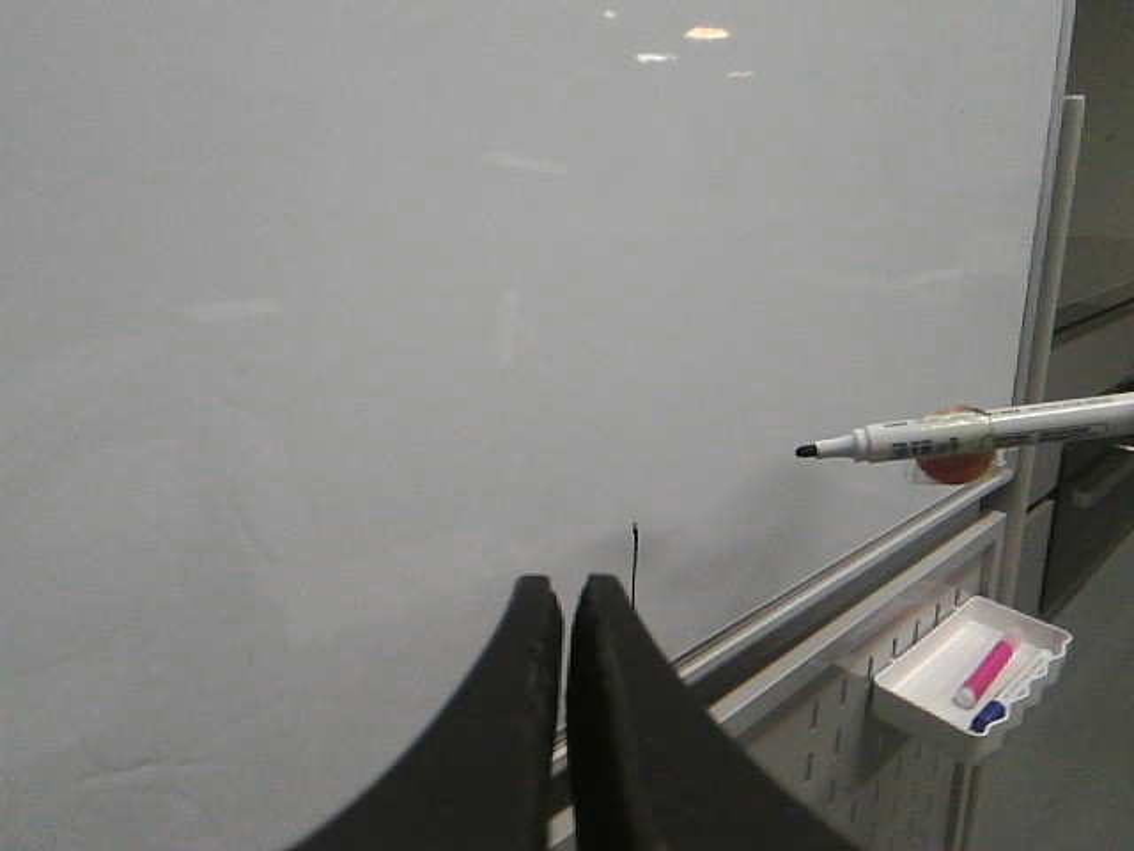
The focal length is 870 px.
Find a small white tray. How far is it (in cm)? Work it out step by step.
Pixel: (964, 671)
Opposite edges: (929, 634), (1021, 720)
Apparent size = √((1021 - 929)² + (720 - 634)²) = 126 px
Real size ≈ 9.1 cm
Distance = focal length · real size / apparent size = 870 · 9.1 / 126 = 62.8 cm
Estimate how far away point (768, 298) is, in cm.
46.4
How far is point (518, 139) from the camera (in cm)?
33.3
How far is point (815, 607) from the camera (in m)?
0.559
